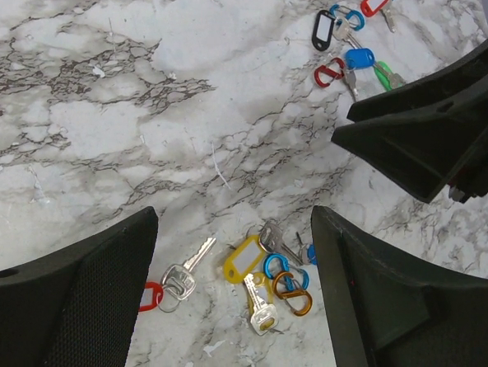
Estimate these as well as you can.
Question: Cutting the photo along a vertical line between the yellow tag at 242,261 and the blue tag at 360,58, which half, right or left, would the yellow tag at 242,261 end up in?
Answer: left

Question: If the gripper pulled the orange S-shaped metal carabiner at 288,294 sideways toward itself, which way would the orange S-shaped metal carabiner slide, right or left, from the camera's view?
Answer: left

Question: A vertical line sweeps across the photo from left to right. Which does it reach last, the yellow tag at 242,261 or the blue tag at 360,58?
Answer: the blue tag

Question: Which of the orange S-shaped metal carabiner or the blue tag at 360,58 sits with a smaller gap to the image's upper border?
Answer: the blue tag

